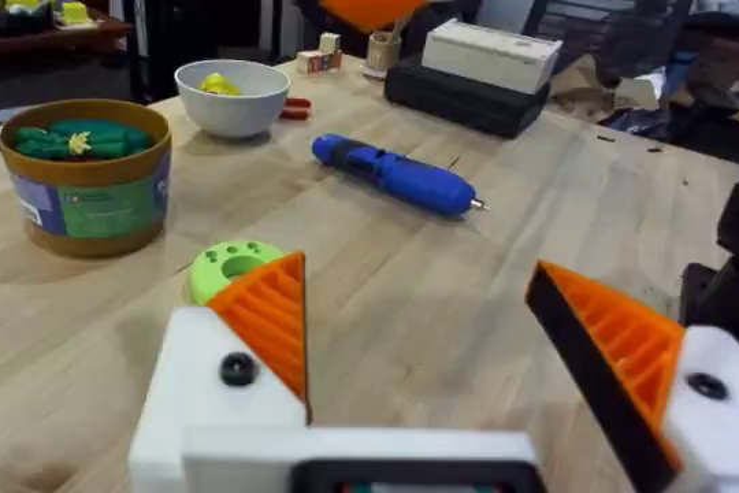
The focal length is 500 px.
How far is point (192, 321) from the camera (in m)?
0.15
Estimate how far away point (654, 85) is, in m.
1.12
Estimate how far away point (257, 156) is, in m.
0.64
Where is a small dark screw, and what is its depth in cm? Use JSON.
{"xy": [240, 364], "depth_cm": 13.2}
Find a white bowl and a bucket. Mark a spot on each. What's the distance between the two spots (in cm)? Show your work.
White bowl: pixel (237, 117), depth ≈ 61.7 cm
Bucket: pixel (93, 203), depth ≈ 40.2 cm
Gap in the image plane ≈ 15.5 cm
Depth gap = 61.7 - 40.2 = 21.5 cm
Distance = √(gap in the image plane² + depth gap²) = √(15.5² + 21.5²) = 26.5 cm
